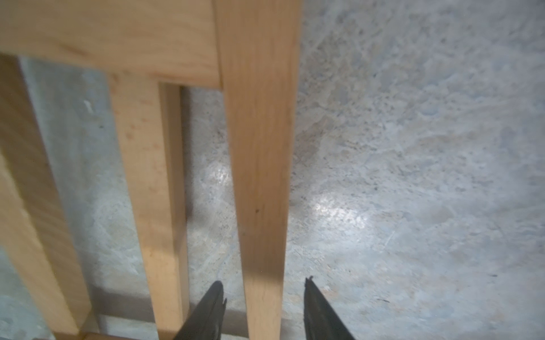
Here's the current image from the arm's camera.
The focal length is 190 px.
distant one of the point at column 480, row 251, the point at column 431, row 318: the point at column 431, row 318
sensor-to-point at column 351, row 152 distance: 82 millimetres
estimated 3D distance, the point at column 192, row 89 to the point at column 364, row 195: 88 millimetres
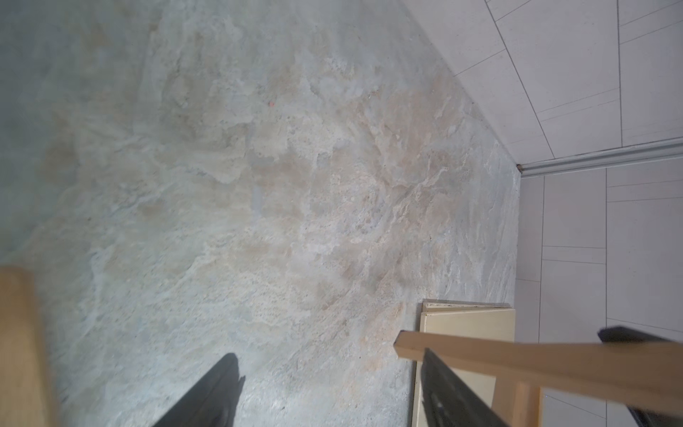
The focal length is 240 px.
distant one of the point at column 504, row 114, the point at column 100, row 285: the point at column 504, row 114
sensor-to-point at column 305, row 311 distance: 225 millimetres
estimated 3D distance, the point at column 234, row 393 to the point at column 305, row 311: 140 millimetres
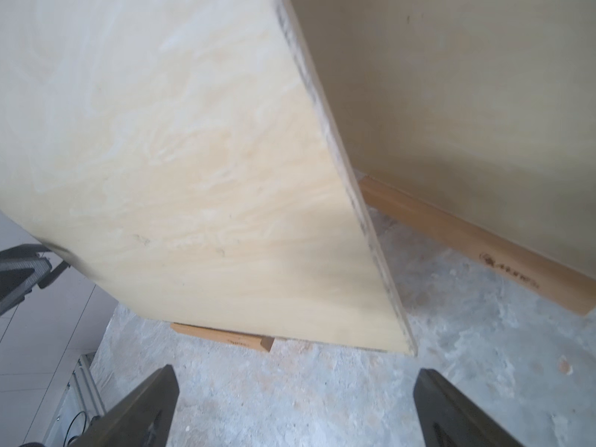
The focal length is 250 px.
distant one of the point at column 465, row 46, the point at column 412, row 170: the point at column 412, row 170
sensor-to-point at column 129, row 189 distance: 171 millimetres
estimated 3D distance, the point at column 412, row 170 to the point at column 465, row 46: 93 millimetres
